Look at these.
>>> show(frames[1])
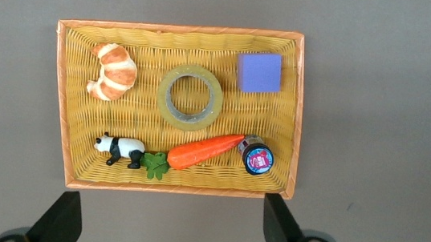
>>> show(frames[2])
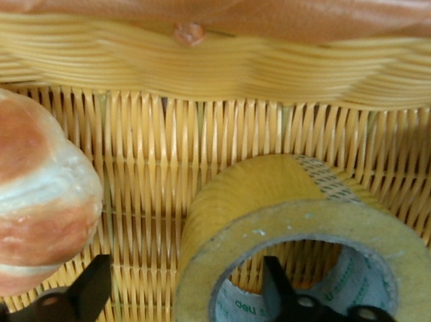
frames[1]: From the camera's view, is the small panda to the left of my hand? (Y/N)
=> Y
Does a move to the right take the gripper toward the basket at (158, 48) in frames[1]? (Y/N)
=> N
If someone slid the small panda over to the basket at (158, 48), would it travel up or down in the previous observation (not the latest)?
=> up
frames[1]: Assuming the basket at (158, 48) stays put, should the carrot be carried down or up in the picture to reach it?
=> up
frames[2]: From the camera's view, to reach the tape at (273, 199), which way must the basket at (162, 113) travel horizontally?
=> right
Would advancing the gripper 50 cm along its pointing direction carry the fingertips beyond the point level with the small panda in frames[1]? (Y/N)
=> Y
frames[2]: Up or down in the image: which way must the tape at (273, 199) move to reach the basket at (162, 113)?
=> up
